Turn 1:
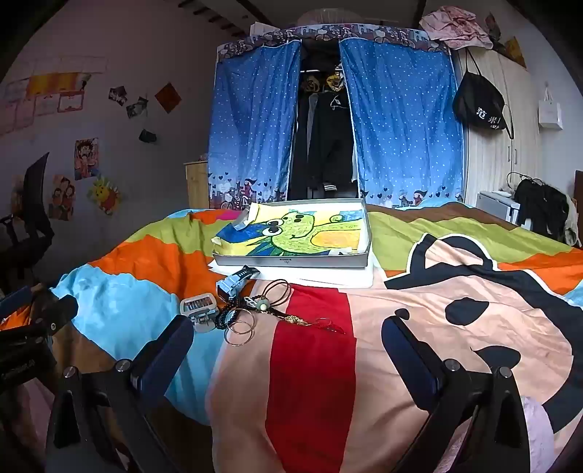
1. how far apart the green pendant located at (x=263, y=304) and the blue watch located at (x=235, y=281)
~6.6 cm
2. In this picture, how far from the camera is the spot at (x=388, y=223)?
~54.6 cm
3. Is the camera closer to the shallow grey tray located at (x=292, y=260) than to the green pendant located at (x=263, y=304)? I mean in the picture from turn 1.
No
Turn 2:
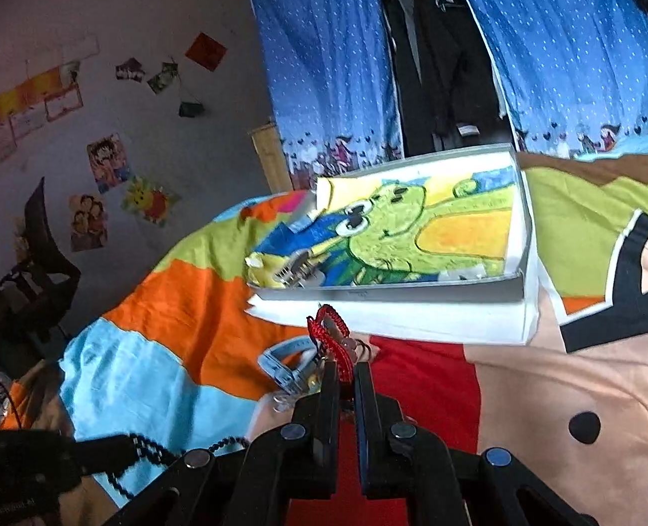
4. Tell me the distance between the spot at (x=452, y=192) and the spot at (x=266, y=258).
~28.3 cm
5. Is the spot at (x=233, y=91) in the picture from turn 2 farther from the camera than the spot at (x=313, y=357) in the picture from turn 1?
Yes
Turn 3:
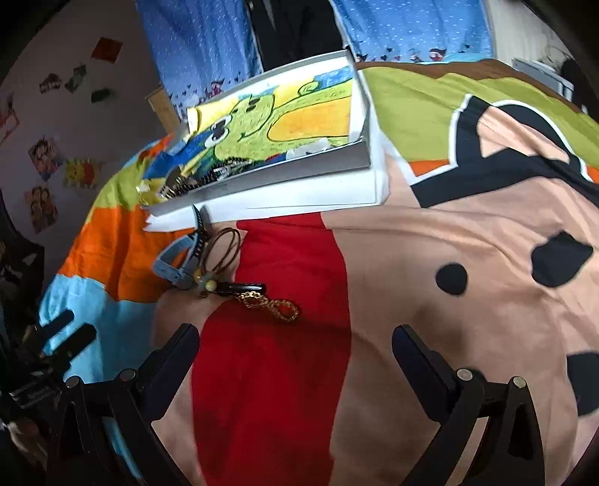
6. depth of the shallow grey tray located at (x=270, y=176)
~22.3 cm
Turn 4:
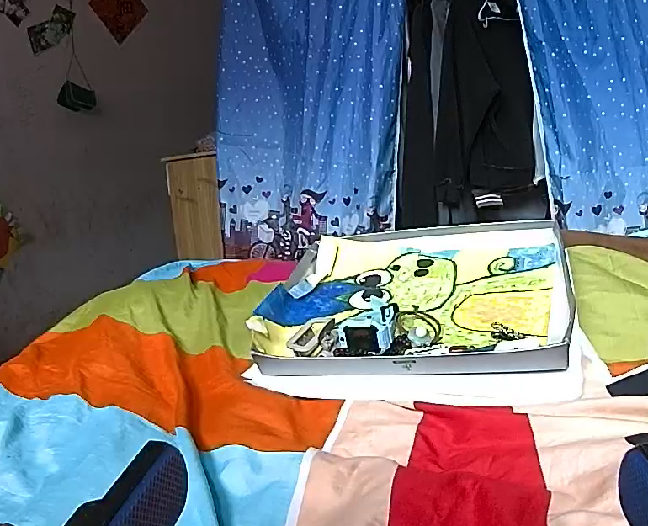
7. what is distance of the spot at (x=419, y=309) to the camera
~60.8 cm
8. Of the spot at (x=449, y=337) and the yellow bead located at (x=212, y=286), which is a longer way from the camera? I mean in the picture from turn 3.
The yellow bead located at (x=212, y=286)
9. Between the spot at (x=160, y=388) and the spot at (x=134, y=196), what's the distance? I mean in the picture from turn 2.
~196.2 cm
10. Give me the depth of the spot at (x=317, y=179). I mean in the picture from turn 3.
~23.0 cm
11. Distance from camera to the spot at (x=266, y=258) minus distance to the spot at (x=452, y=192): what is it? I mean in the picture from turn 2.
~7.1 cm
